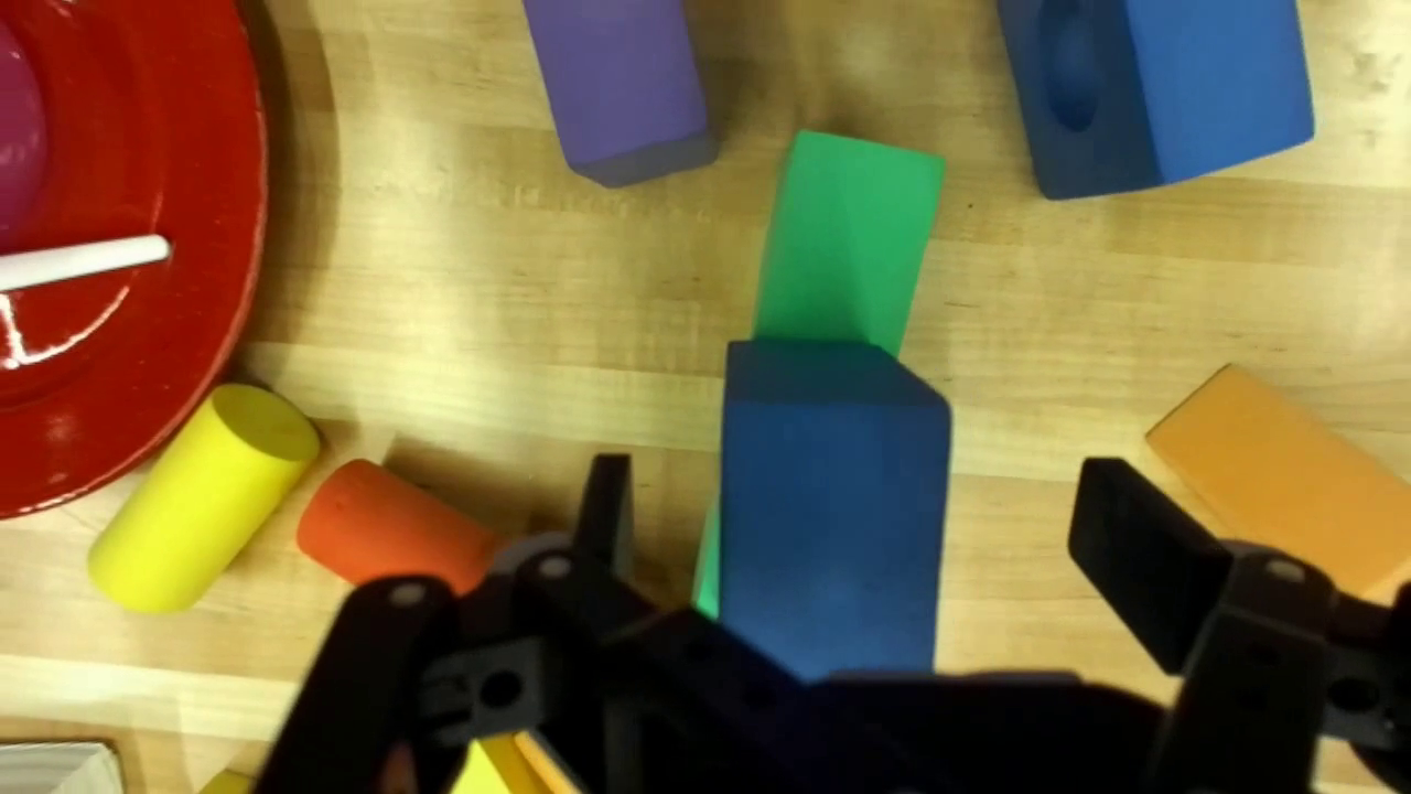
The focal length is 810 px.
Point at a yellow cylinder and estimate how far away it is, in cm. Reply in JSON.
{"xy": [243, 450], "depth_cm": 25.6}
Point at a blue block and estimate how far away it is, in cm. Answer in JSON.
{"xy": [1163, 81], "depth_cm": 18.5}
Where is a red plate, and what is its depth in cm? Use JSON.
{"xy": [119, 338], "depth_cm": 27.7}
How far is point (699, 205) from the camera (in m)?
0.270
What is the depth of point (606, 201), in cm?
27.1
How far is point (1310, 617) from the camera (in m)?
0.105
